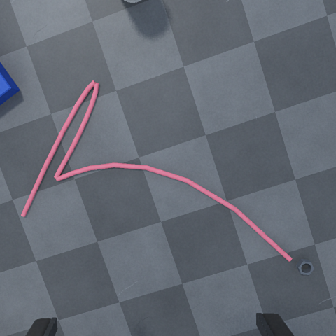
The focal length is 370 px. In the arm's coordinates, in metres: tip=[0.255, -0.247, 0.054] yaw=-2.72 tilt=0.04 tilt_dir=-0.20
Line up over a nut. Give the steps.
Nut: pixel (306, 271)
Spot straight below the gripper: (158, 227)
Error right in the picture ≈ 0.104 m
Error up in the picture ≈ -0.034 m
Picture right, in the arm's axes = (cos(yaw), sin(yaw)) = (cos(-2.72), sin(-2.72)) = (-0.912, -0.409)
Picture up, in the arm's axes = (-sin(yaw), cos(yaw)) = (0.409, -0.912)
Move = error right × picture right + error up × picture up = 0.104 × (-0.912, -0.409) + (-0.034) × (0.409, -0.912) = (-0.109, -0.012) m
Target = tip + move = (0.255, -0.247) + (-0.109, -0.012) = (0.146, -0.259) m
Distance to move = √((-0.109)² + (-0.012)²) = 0.110 m
Lined up before moving (within 0.02 m)? 0.110 ≥ 0.02, so no
